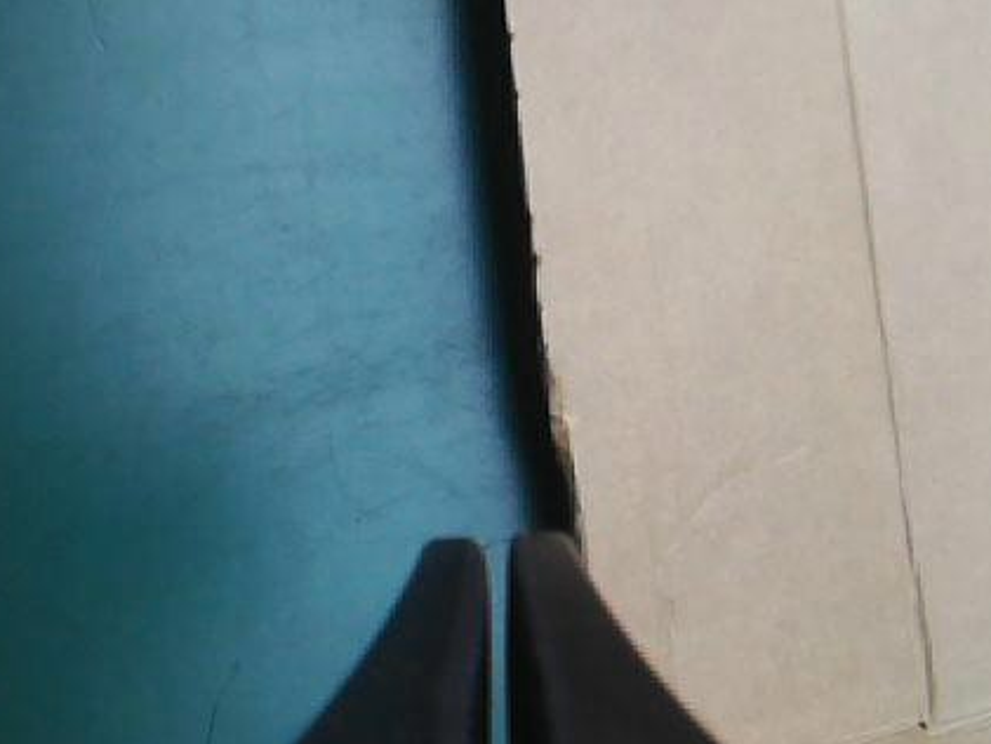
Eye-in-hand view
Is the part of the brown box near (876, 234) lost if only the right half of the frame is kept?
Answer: no
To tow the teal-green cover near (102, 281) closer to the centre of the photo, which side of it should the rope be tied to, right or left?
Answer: right
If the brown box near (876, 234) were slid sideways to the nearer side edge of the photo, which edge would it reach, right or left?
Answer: right
